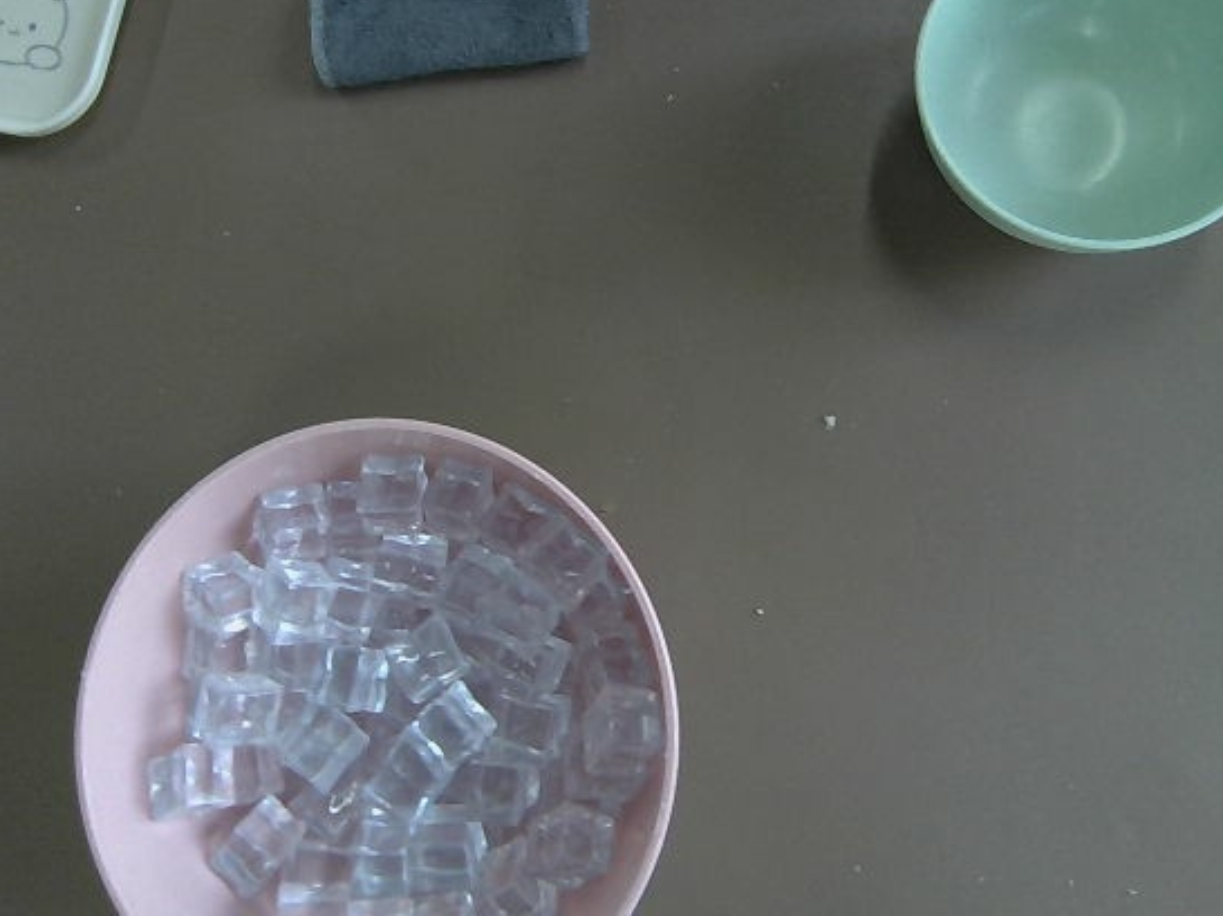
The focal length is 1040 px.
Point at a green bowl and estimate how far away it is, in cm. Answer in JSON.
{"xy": [1105, 54], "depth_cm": 42.3}
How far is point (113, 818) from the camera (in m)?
0.34
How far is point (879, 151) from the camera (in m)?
0.44
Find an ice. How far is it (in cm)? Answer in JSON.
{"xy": [265, 838], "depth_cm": 36.8}
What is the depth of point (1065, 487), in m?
0.41
